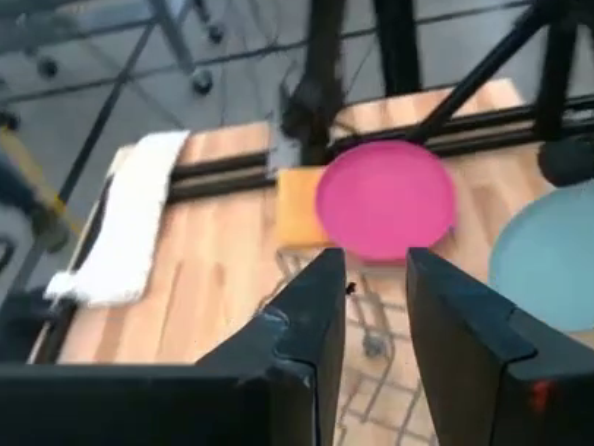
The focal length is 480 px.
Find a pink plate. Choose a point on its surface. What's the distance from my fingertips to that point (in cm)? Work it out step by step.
Where the fingertips would meet: at (383, 271), depth ~ 11.0 cm
Pink plate: at (385, 195), depth ~ 71.3 cm
Forward = object depth - fingertip depth = 71.3 - 11.0 = 60.3 cm
Right of the fingertips ~ 5.9 cm
Down from the fingertips ~ -0.9 cm
Total distance = sqrt(forward**2 + right**2 + down**2) = sqrt(60.3**2 + 5.9**2 + (-0.9)**2) = 60.6 cm
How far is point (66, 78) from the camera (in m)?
3.298
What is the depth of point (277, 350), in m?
0.061
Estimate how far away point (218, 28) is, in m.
3.323
